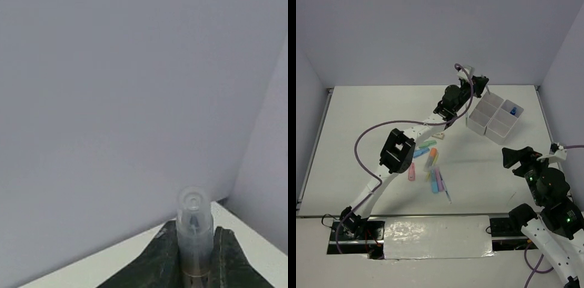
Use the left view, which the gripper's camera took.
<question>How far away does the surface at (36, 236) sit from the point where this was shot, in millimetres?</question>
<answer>407 millimetres</answer>
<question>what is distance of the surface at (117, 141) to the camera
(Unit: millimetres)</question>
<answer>413 millimetres</answer>
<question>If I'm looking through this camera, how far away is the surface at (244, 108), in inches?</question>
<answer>20.9 inches</answer>
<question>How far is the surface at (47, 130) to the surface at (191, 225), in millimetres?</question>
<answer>253 millimetres</answer>
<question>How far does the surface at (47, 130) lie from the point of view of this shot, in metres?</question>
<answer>0.354 metres</answer>
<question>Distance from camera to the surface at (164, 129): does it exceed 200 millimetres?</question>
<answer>yes</answer>
